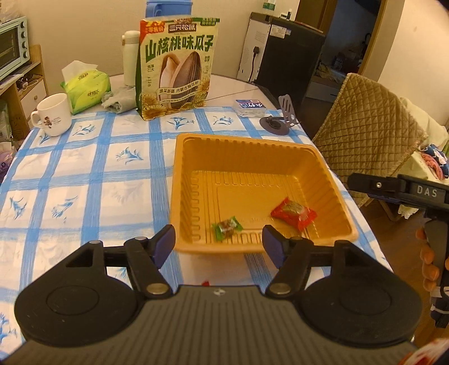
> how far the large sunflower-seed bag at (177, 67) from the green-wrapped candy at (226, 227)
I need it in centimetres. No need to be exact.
About 36 centimetres
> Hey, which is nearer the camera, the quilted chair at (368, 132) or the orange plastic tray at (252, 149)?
The orange plastic tray
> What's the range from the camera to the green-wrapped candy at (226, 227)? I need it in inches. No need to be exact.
About 12 inches
